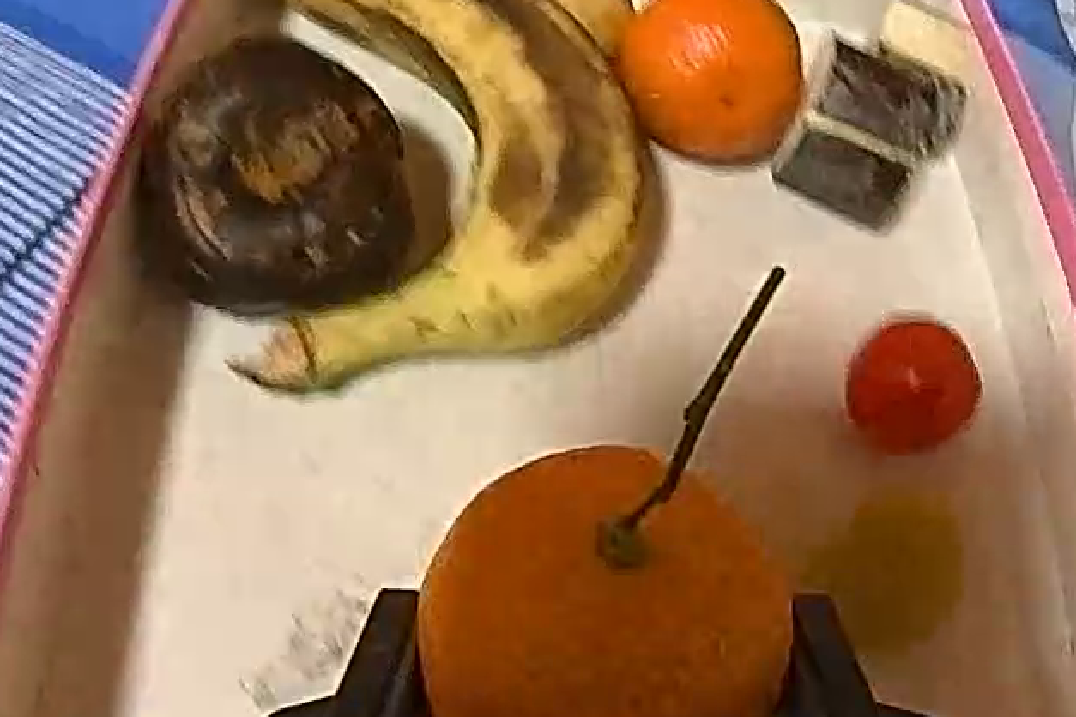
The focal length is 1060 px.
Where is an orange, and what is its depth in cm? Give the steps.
Location: (707, 62)
Edges: (635, 17), (789, 120)
Span in pixels = sqrt((789 - 635)^2 + (120 - 17)^2) = 185 px
Real span ≈ 3.8 cm
Depth = focal length * real span / span in pixels = 1060 * 3.8 / 185 = 21.8 cm
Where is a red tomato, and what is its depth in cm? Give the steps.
Location: (908, 379)
Edges: (865, 433), (959, 339)
Span in pixels = sqrt((959 - 865)^2 + (433 - 339)^2) = 133 px
Real span ≈ 2.5 cm
Depth = focal length * real span / span in pixels = 1060 * 2.5 / 133 = 19.9 cm
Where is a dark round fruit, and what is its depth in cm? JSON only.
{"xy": [278, 203], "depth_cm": 16.6}
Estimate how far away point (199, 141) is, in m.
0.164
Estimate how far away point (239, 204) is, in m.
0.164
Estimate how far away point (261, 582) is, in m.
0.154
